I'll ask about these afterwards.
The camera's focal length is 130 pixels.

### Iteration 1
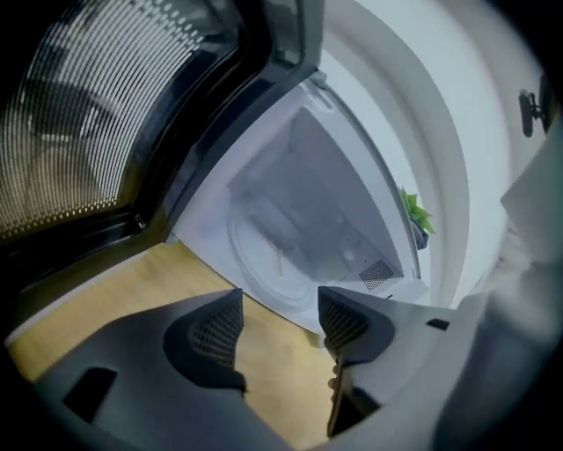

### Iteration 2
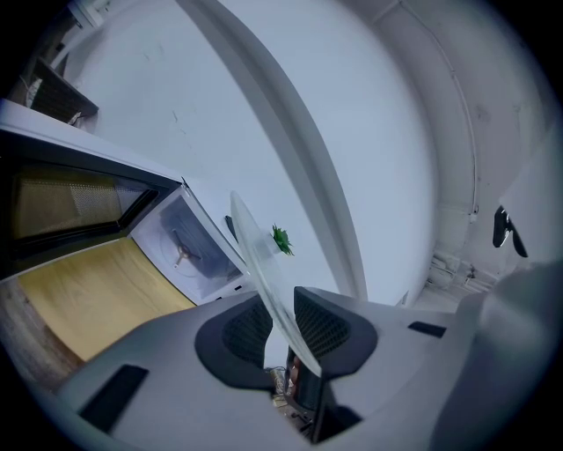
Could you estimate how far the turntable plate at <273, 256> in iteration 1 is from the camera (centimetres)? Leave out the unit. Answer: 25.6
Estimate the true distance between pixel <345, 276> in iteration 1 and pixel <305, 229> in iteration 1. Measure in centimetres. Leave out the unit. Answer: 19.8
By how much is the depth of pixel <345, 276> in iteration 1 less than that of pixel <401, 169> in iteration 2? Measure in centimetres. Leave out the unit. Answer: 35.3
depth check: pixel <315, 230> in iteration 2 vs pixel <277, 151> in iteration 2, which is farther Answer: pixel <315, 230> in iteration 2
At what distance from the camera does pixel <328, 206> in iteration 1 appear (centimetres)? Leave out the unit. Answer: 38.5
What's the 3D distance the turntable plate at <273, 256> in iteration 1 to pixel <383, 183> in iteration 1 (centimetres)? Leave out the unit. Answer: 21.4
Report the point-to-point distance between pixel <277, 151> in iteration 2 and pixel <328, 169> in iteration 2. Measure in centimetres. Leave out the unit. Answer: 27.4
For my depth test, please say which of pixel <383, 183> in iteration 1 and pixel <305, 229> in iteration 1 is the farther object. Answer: pixel <305, 229> in iteration 1
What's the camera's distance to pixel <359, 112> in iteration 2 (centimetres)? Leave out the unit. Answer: 47.8
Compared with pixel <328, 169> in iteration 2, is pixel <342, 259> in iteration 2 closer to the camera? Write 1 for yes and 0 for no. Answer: 0
